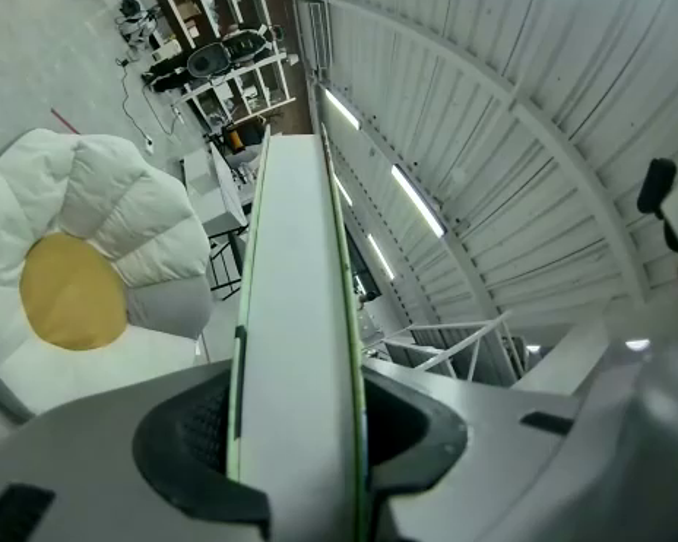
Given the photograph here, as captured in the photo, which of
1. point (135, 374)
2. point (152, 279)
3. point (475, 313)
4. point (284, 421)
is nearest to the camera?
point (284, 421)

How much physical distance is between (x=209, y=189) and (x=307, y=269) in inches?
86.67

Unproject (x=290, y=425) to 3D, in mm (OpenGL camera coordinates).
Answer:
(-15, -53, -67)

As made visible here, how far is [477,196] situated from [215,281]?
309.0cm

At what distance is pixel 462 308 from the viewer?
3.85 meters

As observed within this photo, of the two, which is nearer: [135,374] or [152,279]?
[135,374]

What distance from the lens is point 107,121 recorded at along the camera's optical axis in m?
0.80

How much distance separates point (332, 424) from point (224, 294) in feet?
7.53

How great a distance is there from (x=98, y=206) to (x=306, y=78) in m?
5.32

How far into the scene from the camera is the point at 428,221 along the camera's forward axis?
117.25 inches

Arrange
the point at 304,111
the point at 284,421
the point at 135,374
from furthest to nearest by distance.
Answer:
the point at 304,111 > the point at 135,374 > the point at 284,421

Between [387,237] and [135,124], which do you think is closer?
[135,124]

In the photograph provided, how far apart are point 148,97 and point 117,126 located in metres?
1.11

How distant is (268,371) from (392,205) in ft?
16.30

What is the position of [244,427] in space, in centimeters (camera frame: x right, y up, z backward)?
(-3.0, -5.5, -6.3)

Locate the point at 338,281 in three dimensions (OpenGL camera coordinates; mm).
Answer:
(0, -5, -97)

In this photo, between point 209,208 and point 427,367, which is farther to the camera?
point 209,208

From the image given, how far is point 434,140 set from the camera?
2.61 m

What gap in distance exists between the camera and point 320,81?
12.784 feet

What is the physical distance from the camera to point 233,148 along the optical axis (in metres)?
3.72

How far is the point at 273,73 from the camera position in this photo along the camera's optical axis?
3333 mm

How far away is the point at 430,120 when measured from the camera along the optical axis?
2464 millimetres

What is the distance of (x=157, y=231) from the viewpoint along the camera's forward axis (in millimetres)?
649
